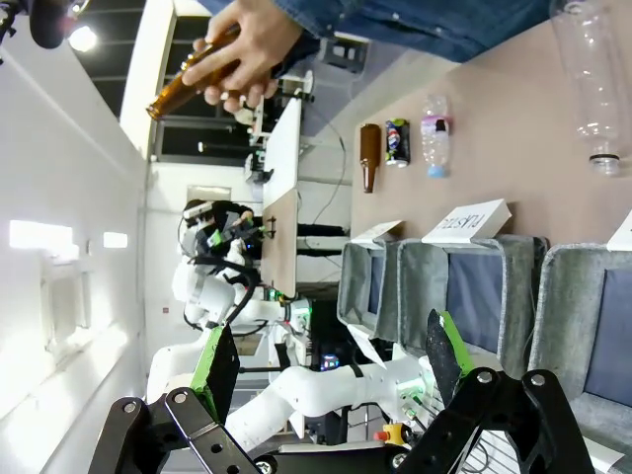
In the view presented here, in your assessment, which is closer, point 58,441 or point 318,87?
point 58,441

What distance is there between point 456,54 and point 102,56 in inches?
256.18

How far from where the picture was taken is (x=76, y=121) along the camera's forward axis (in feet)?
8.21

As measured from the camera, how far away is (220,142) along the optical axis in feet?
19.88

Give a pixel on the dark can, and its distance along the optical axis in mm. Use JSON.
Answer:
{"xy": [396, 142], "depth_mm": 810}

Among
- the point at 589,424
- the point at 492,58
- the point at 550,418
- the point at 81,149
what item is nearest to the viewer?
the point at 550,418

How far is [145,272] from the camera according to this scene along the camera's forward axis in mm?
5402

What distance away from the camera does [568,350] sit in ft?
1.18

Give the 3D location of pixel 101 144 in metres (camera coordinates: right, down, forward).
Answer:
(-2.260, -1.040, 3.223)

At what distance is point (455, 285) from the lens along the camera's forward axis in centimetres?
64.1

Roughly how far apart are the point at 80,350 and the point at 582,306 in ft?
11.35

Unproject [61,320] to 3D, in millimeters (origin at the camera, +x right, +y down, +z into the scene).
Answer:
(-2012, 607, 2304)

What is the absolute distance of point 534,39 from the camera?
42.9cm

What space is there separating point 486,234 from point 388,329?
341 millimetres

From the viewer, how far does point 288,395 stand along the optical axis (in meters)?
0.85

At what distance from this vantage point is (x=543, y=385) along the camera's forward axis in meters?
0.09

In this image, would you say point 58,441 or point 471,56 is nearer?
point 471,56

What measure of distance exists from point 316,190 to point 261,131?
2523mm
